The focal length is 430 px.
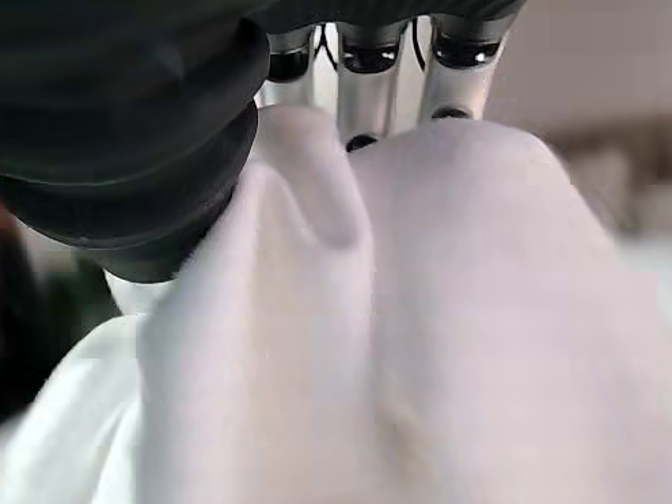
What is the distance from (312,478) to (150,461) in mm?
29

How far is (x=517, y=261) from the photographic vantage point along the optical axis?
9.5 centimetres

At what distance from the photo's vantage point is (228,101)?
0.06m

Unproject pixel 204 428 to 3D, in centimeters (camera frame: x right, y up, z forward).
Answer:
(-2.0, -2.8, 6.4)

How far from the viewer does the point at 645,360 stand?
8.5 cm

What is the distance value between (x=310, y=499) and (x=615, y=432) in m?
0.05

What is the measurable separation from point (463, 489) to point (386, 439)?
0.050 ft

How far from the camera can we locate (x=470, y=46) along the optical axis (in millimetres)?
129

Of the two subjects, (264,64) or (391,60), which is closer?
(264,64)

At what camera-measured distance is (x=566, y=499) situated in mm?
76

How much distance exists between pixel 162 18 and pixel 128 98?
0.01 meters

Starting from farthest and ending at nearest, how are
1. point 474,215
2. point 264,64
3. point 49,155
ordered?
point 474,215 > point 264,64 > point 49,155

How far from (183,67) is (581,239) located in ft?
0.28

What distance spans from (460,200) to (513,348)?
0.04 metres

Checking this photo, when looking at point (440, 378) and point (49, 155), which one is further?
point (440, 378)

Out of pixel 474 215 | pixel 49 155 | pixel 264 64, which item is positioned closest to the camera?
pixel 49 155

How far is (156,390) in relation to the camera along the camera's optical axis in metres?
0.06

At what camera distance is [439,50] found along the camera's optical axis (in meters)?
0.14

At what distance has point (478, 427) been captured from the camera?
8.1cm

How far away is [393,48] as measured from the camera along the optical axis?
0.14 metres

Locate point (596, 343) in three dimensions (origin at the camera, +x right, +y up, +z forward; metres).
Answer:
(0.049, -0.017, 0.086)

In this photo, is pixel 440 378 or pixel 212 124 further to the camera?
pixel 440 378

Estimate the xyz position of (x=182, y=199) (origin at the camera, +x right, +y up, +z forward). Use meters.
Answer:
(-0.026, 0.009, 0.071)
